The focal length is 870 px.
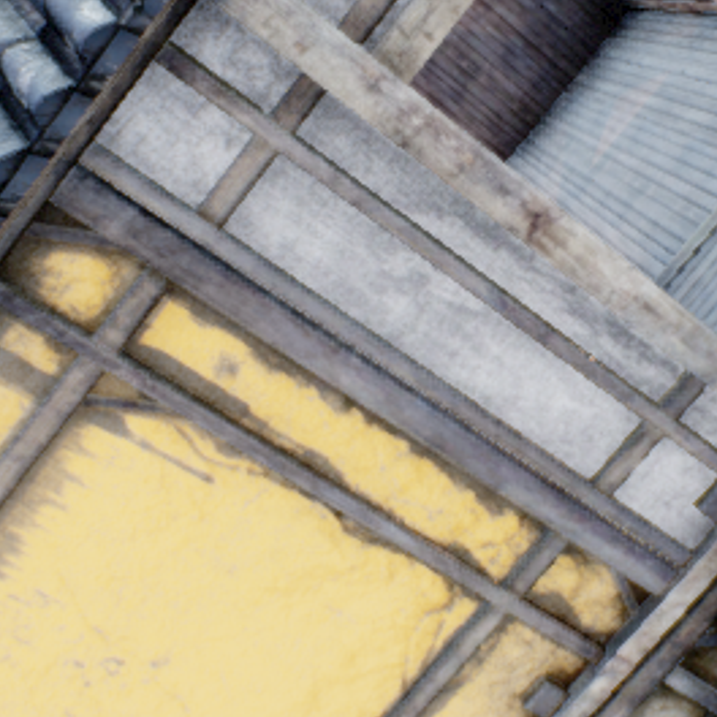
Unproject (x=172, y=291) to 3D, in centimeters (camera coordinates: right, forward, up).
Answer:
(-59, 289, 23)

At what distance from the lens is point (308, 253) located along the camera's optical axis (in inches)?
113

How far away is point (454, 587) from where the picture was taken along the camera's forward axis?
3472 mm

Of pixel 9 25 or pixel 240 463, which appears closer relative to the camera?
pixel 9 25

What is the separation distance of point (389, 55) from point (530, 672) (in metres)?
2.50

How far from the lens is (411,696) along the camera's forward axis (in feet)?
11.9

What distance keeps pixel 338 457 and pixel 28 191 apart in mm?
1411

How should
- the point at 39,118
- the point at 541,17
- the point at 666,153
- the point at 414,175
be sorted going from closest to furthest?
1. the point at 39,118
2. the point at 414,175
3. the point at 666,153
4. the point at 541,17

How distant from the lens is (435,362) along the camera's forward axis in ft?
10.1

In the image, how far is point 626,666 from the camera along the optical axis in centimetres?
364

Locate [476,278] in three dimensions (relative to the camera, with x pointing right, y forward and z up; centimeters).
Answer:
(41, 292, 28)

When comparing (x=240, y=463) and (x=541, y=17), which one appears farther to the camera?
(x=541, y=17)

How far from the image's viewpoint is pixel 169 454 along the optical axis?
313 centimetres

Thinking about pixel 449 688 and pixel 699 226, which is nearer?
pixel 449 688

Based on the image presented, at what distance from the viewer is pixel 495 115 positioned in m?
7.94

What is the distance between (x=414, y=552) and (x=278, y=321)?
1043 mm

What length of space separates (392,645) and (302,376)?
3.89ft

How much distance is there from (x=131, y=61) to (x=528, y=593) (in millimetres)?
2438

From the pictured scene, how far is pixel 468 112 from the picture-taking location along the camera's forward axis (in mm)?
7910

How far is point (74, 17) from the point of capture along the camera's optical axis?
1956 mm

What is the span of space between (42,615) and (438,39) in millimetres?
2421

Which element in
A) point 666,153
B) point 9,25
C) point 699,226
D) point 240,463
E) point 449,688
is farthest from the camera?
point 666,153

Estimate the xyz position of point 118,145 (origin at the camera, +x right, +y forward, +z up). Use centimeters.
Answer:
(-73, 267, 67)
